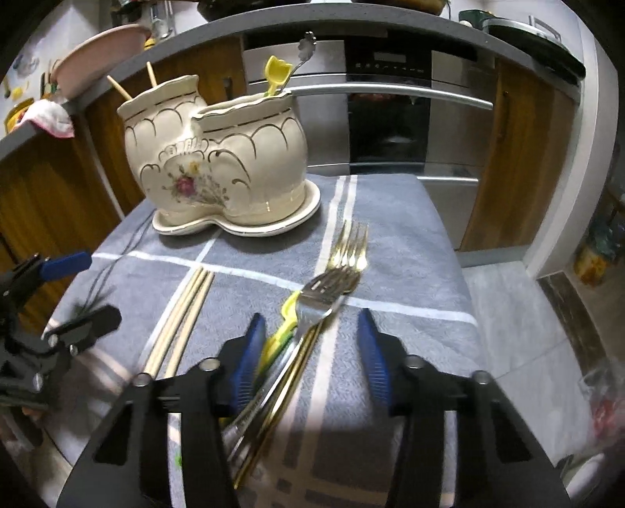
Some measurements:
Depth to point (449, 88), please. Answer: Around 0.378 m.
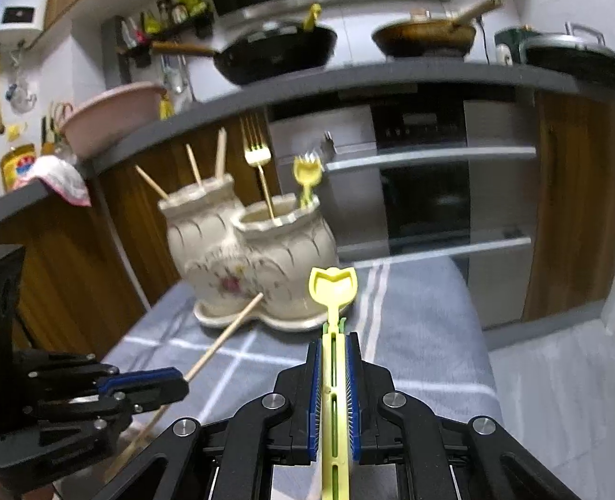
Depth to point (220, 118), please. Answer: Around 0.527 m.
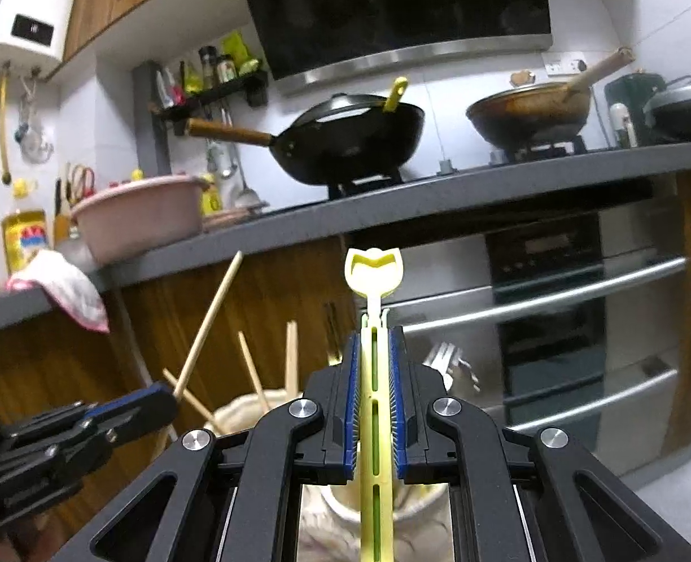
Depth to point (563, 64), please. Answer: Around 0.800 m.
